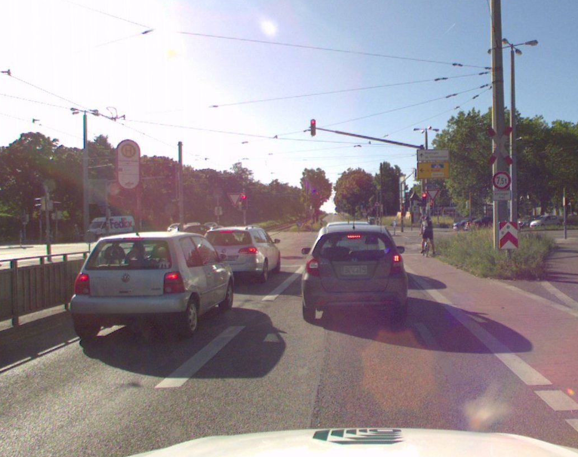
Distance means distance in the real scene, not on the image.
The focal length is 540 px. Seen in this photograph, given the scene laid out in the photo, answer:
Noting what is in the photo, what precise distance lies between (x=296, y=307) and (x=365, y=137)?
2207 cm

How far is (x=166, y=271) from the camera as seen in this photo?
24.5ft

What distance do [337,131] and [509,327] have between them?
23503 mm

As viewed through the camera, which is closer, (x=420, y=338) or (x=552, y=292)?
(x=420, y=338)

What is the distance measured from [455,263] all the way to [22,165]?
2606 inches

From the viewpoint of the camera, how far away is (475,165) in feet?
242

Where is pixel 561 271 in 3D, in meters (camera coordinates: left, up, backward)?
(-8.16, -1.27, -15.20)

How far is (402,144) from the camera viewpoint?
31359 millimetres

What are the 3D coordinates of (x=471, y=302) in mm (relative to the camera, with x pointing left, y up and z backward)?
(-3497, -1382, -9873)

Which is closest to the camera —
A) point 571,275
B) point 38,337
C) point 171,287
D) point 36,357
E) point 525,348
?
point 525,348

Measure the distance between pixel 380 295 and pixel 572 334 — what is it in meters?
2.72

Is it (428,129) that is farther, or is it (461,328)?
(428,129)

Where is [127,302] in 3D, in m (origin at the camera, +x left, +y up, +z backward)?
(2.06, -0.96, -7.40)

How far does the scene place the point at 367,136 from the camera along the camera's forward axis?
30.6 metres

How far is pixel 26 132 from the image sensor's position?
72.2 metres

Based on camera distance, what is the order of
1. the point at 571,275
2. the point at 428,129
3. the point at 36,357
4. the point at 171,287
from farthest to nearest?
the point at 428,129
the point at 571,275
the point at 171,287
the point at 36,357

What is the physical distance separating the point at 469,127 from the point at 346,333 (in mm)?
72448

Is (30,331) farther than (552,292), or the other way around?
(552,292)

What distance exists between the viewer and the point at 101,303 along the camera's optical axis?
7.40 metres

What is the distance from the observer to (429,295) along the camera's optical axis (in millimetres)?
10831

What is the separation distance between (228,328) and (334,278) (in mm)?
1721

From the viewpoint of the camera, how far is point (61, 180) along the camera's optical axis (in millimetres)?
68251

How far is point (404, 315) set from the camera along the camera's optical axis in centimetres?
852
